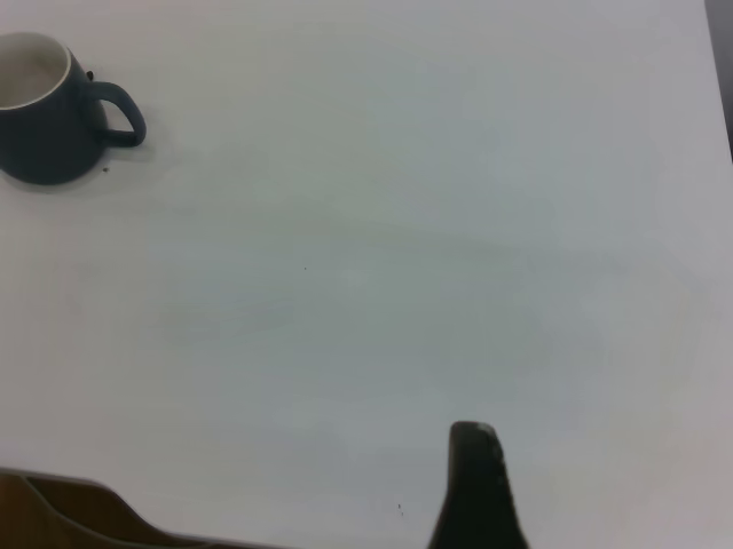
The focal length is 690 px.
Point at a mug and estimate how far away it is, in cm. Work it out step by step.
Pixel: (54, 132)
Endpoints: (73, 55), (73, 178)
Size in the image = 178 − 55 = 123 px
Actual size ≈ 9.8 cm
Distance from the camera = focal length × actual size / size in the image = 690 × 9.8 / 123 = 55.0 cm
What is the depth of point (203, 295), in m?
0.519
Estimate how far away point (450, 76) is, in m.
0.633
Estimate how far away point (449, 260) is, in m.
0.537
